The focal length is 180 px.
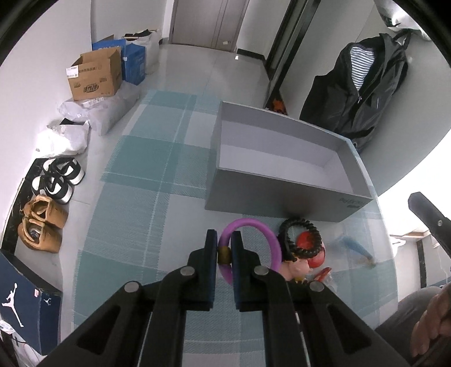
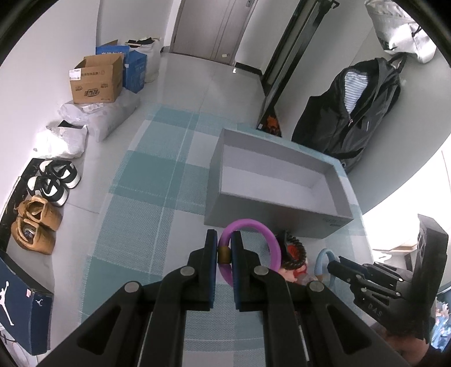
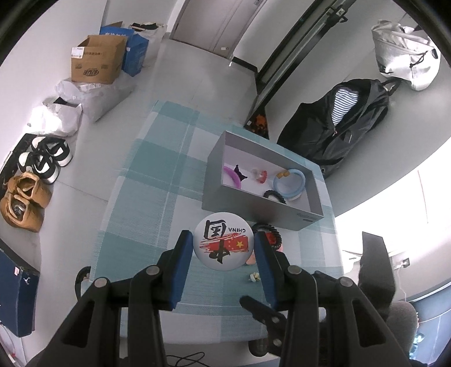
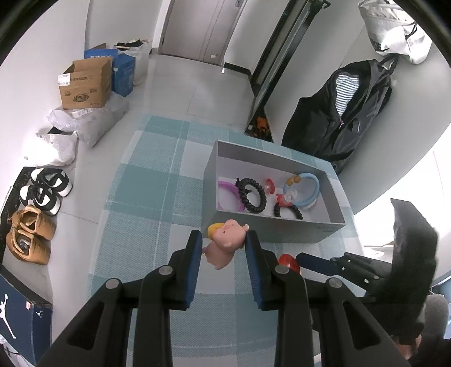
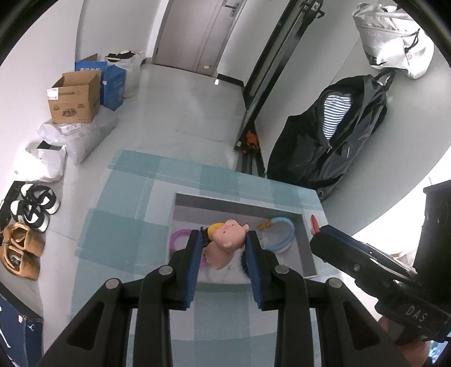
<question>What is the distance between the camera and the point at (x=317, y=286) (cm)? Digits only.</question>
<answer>7</answer>
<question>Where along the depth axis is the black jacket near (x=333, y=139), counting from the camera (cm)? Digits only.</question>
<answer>39</answer>
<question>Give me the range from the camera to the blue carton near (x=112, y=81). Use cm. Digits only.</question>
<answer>78</answer>
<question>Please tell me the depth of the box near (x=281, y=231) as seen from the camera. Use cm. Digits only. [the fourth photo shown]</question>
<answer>19</answer>
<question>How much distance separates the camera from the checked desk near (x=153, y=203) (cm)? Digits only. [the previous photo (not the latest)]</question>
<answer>20</answer>
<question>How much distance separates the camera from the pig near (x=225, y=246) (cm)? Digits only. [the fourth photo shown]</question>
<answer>11</answer>
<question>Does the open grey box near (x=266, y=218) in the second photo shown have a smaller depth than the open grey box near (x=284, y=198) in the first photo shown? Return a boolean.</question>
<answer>false</answer>
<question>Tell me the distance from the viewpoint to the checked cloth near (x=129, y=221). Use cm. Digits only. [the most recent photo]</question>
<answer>21</answer>
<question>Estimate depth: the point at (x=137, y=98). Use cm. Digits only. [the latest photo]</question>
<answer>116</answer>
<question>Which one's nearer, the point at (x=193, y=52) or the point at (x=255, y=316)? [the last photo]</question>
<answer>point at (x=255, y=316)</answer>
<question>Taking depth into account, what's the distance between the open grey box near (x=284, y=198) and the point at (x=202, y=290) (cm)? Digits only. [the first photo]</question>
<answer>11</answer>
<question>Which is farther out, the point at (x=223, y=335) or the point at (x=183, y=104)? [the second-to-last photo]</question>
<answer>point at (x=183, y=104)</answer>
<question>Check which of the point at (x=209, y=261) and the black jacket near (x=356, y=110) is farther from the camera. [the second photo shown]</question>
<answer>black jacket near (x=356, y=110)</answer>
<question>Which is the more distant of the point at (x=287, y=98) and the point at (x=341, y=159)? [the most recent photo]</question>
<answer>point at (x=287, y=98)</answer>
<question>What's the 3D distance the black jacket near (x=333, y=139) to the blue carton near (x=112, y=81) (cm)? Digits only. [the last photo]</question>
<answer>113</answer>
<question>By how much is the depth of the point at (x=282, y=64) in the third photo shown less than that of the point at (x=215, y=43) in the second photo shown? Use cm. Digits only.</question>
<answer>50</answer>
